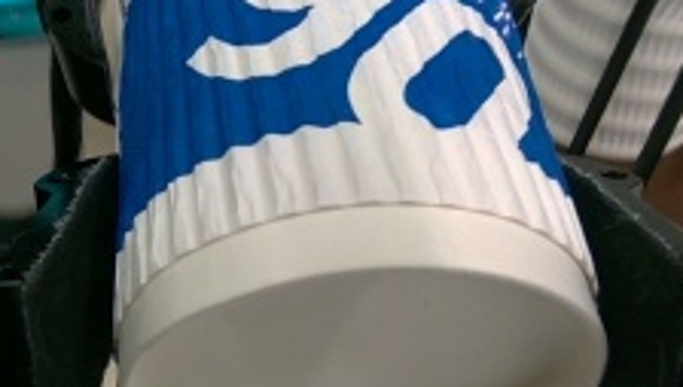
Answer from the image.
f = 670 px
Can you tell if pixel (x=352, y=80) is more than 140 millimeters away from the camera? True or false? False.
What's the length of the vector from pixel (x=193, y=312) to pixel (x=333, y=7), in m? 0.042 meters
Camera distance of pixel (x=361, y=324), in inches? Close to 2.9 inches.
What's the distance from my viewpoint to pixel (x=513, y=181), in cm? Roughly 7.8 centimeters from the viewpoint.
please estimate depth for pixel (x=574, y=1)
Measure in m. Pixel (x=574, y=1) sits about 0.260 meters away.
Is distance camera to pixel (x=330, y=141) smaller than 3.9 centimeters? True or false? False.
